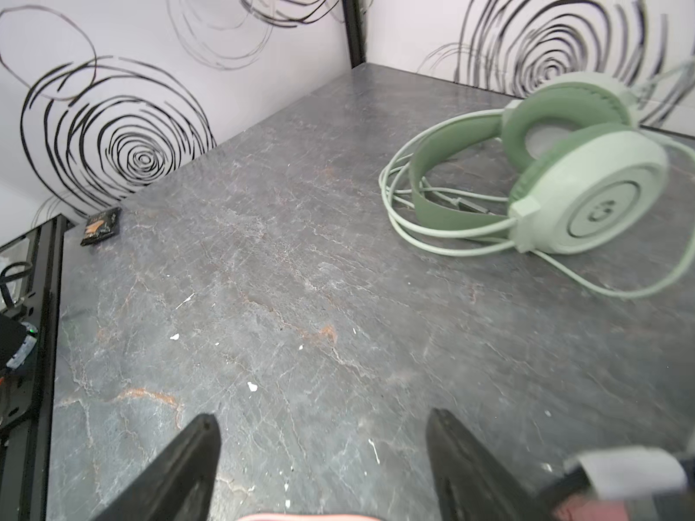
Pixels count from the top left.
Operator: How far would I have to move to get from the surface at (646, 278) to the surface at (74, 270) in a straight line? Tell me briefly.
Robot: About 68.0 cm.
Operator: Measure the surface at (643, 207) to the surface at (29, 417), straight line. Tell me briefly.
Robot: About 59.2 cm, straight-line.
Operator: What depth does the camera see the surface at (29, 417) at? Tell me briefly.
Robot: Estimated at 27.2 cm.
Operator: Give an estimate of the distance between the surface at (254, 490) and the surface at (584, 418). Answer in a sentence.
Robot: It comes to 23.6 cm.
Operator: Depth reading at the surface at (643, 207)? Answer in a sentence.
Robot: It's 25.2 cm away.
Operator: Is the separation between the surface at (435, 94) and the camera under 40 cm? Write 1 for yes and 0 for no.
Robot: 0
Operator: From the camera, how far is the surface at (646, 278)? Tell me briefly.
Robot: Looks like 26.4 cm.
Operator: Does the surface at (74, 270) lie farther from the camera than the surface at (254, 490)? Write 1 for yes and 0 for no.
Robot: 1
